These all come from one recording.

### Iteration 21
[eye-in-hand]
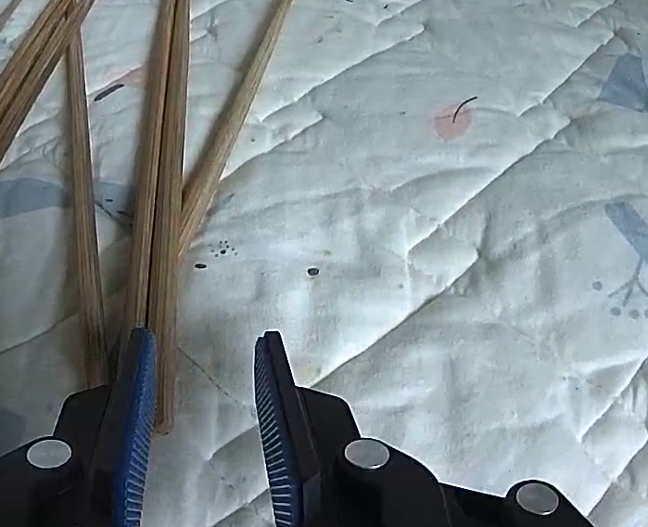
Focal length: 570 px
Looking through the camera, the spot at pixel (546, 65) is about 21.8 cm away.
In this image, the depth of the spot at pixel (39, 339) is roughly 14.7 cm.
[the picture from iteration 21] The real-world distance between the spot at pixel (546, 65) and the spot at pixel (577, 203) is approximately 7.6 cm.

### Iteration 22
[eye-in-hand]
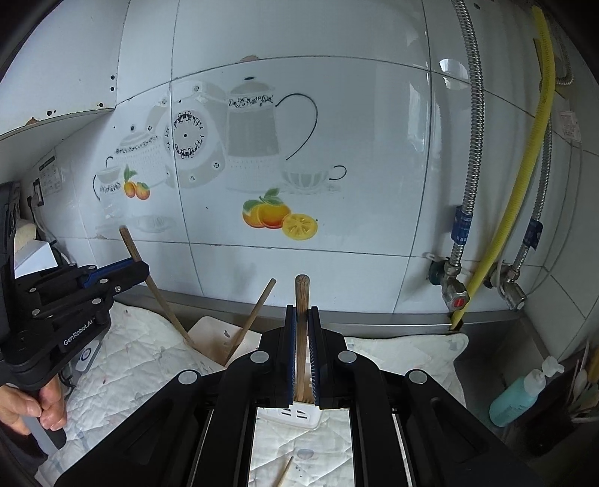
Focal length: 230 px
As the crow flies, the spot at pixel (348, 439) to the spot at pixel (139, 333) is 47.5 cm.

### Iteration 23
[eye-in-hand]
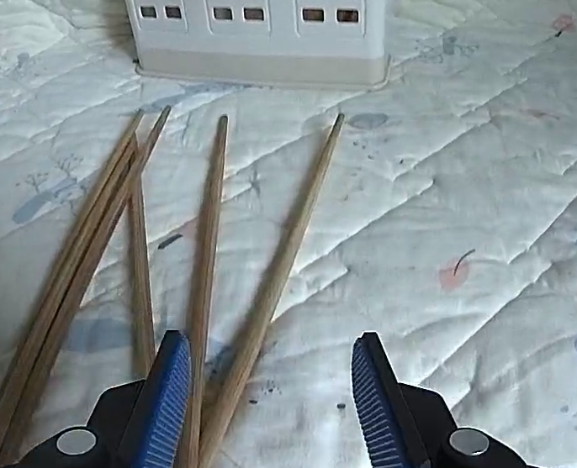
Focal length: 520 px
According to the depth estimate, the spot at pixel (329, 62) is 33.1 cm from the camera.
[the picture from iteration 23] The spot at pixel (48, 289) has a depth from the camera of 22.7 cm.
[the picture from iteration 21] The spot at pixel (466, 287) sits 15.9 cm from the camera.
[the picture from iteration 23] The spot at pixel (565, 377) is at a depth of 17.6 cm.
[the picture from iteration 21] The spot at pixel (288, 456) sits 8.7 cm from the camera.
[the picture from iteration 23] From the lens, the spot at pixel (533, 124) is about 29.8 cm away.
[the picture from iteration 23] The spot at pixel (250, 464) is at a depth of 16.7 cm.
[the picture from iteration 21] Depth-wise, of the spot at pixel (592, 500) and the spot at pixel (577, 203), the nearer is the spot at pixel (592, 500).
